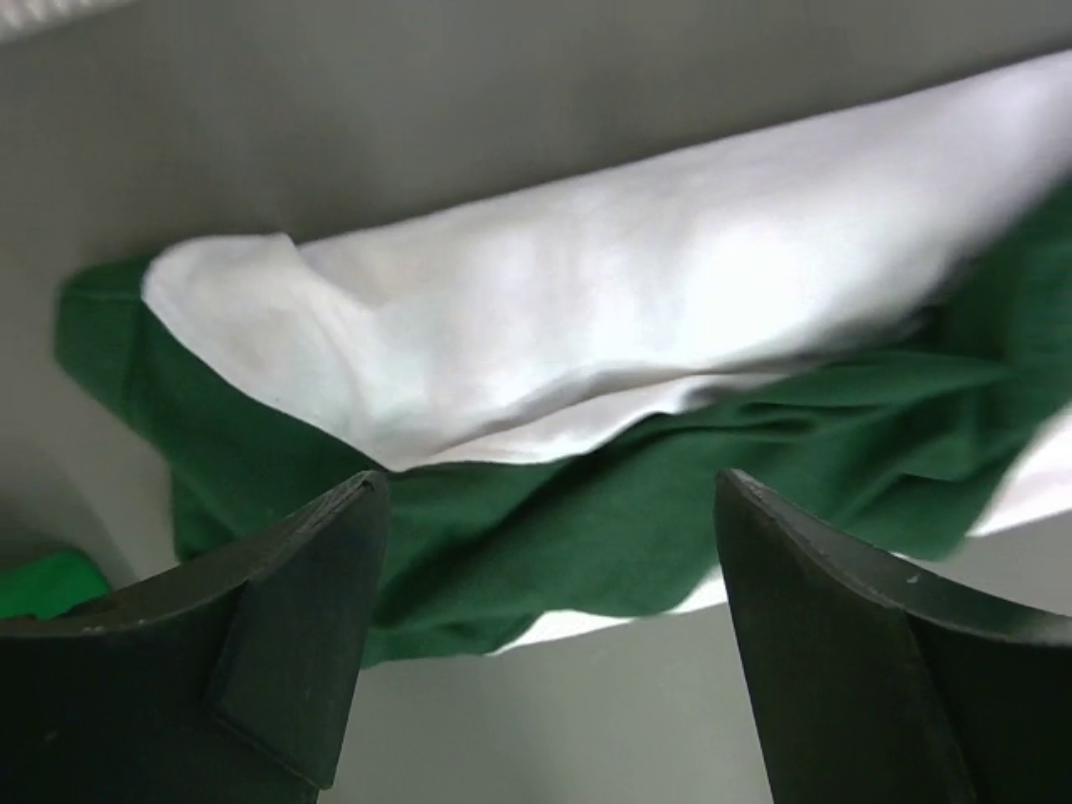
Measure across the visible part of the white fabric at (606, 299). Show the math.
True span ≈ 23.0 cm
Endpoints: (228, 381), (1023, 210)
Apparent span = √((1023 − 228)² + (381 − 210)²) = 813 px
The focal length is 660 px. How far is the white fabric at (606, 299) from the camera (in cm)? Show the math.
Distance from the camera = focal length × true span / apparent span = 660 × 23.0 / 813 = 18.7 cm
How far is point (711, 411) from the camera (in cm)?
18.7
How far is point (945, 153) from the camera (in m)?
0.19
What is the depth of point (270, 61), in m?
0.18
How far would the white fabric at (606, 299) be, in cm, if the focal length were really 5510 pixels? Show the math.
Distance from the camera = focal length × true span / apparent span = 5510 × 23.0 / 813 = 155.9 cm
